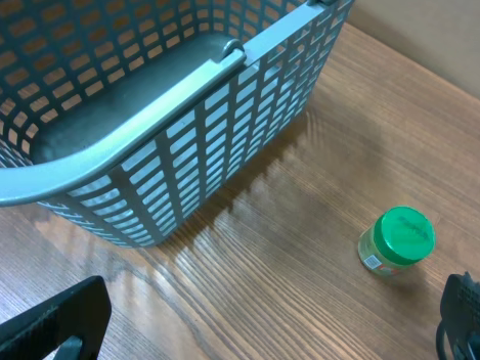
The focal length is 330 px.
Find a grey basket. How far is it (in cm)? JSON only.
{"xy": [125, 90], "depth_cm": 51.1}
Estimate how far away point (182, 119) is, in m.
0.228
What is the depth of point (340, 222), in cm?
47.0
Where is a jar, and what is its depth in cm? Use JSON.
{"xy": [397, 241], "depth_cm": 37.5}
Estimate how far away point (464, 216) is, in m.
0.500
